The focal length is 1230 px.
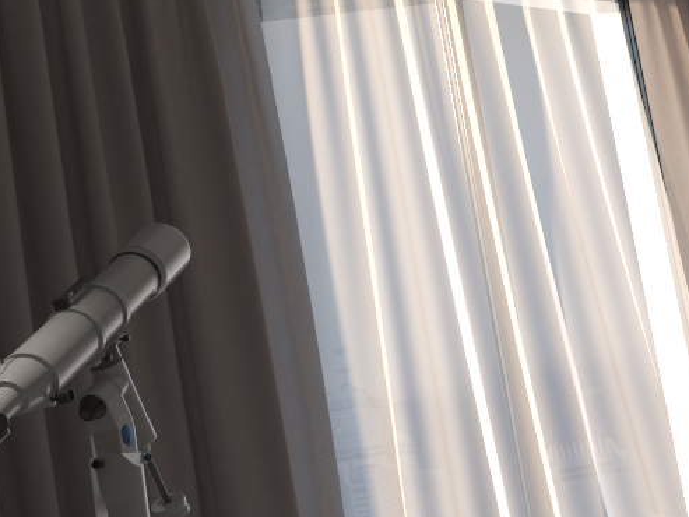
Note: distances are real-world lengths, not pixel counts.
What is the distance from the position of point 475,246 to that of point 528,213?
0.76 feet

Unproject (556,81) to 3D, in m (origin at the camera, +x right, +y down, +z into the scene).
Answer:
(0.70, -0.59, 4.04)

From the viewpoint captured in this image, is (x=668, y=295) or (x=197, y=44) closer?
(x=197, y=44)

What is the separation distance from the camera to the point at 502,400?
363 centimetres

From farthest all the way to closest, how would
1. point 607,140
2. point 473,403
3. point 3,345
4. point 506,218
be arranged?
point 607,140, point 506,218, point 473,403, point 3,345

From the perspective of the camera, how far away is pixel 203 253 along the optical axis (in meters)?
3.16

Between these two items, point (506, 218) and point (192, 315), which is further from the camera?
point (506, 218)

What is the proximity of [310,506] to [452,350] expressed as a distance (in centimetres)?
67

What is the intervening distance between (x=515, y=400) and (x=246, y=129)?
109 cm

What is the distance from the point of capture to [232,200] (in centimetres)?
324

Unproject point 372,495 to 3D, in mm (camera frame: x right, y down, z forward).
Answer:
(76, 629, 3333)

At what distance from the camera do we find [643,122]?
4197 mm

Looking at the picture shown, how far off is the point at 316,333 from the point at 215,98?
0.66m

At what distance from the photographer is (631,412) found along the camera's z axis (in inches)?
152

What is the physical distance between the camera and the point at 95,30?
3.27 metres

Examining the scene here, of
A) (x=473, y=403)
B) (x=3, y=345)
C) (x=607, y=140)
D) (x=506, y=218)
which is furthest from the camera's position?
(x=607, y=140)

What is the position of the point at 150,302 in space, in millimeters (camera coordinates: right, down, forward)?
(-447, 104, 3093)

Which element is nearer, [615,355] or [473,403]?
[473,403]

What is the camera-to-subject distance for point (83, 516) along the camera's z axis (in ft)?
9.49

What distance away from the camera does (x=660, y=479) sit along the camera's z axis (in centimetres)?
386

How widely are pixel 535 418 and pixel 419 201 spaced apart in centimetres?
72

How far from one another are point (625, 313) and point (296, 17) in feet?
4.54

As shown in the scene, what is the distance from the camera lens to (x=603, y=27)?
4237mm
